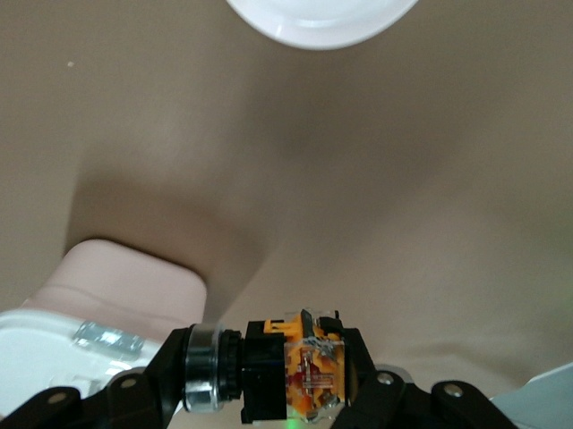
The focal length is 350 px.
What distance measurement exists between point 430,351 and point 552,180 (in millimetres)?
383

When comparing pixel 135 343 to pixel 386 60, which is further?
pixel 135 343

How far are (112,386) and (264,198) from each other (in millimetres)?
316

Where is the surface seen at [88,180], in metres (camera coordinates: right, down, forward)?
(-0.238, -0.042, 0.409)

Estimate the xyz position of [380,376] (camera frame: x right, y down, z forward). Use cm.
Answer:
(3.0, 5.2, 11.2)

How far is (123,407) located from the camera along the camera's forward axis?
0.096 meters

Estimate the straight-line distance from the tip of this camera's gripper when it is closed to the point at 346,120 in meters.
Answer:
0.248

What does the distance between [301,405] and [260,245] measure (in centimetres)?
33.6

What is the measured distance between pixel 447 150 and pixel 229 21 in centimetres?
24.7

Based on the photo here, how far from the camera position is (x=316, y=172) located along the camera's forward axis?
1.272 feet

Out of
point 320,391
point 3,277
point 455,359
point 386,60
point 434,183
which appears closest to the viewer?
point 320,391

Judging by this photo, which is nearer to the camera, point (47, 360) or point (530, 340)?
point (47, 360)

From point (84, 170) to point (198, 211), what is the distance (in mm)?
137

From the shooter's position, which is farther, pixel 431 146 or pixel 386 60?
pixel 431 146

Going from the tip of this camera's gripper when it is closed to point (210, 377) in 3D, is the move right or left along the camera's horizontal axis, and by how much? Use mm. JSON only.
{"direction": "left", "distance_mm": 19}

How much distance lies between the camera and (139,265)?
1.501 ft

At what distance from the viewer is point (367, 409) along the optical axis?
9.1 cm

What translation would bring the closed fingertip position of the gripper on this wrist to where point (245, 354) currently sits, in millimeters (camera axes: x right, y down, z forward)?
(-6, -5, -28)

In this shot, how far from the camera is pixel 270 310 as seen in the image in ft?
1.865

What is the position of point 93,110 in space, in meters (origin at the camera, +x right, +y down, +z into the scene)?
(-0.198, -0.107, 0.349)

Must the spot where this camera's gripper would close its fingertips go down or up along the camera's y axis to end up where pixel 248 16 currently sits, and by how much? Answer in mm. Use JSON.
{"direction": "up", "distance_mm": 219}

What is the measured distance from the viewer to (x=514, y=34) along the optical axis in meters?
0.288

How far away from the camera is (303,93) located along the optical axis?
1.079 ft

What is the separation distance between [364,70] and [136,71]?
21.2 centimetres

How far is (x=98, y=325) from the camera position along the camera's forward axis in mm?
355

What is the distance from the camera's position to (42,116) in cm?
35.6

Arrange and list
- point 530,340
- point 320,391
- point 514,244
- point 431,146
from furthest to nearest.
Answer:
point 530,340
point 514,244
point 431,146
point 320,391
